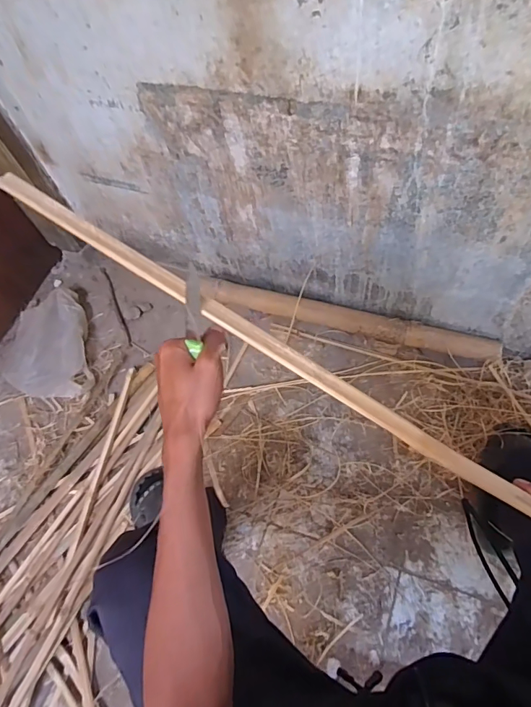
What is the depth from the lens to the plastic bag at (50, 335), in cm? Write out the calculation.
Edges: (59, 285), (59, 398)
True span parallel to the image plane ≈ 30.8 cm
Span in pixels = 398 - 285 = 113 px
Focal length ≈ 430 px
Distance from the camera = focal length * true span / span in pixels = 430 * 30.8 / 113 = 117.2 cm
